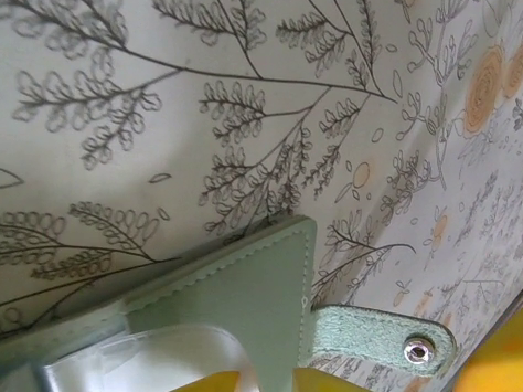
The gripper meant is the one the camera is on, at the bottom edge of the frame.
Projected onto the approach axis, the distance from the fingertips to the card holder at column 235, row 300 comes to 0.8 inches.
